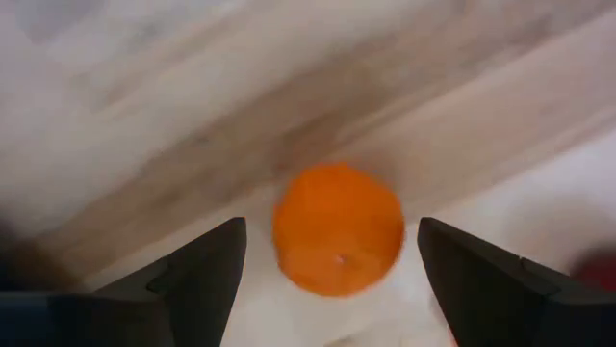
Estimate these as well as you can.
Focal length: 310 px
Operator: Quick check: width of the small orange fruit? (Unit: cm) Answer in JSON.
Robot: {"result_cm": 4.0}
